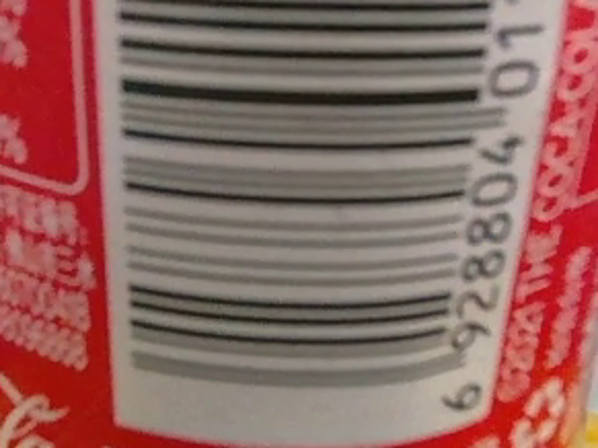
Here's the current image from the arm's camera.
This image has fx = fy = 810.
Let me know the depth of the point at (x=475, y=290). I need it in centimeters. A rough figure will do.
5 centimeters.
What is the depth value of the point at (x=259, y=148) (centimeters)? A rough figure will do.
4 centimeters.
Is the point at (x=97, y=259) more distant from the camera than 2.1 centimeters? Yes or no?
Yes.
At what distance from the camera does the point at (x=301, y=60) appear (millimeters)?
41 millimeters.
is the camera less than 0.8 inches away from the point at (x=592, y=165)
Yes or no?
No.
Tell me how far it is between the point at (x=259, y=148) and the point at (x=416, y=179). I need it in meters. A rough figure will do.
0.01 meters.
